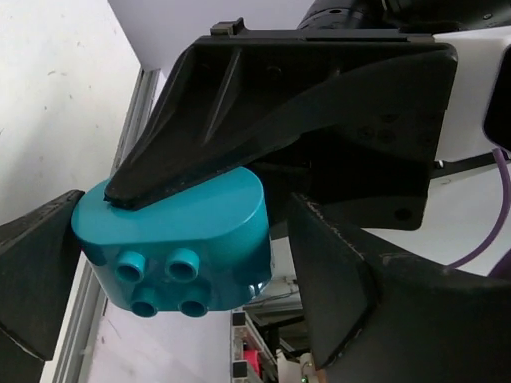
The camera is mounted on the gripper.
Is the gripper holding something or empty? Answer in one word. Holding
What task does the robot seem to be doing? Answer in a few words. Picking up a toy brick
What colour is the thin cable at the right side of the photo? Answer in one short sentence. The cable is purple.
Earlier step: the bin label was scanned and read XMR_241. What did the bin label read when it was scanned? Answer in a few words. It read XMR_241
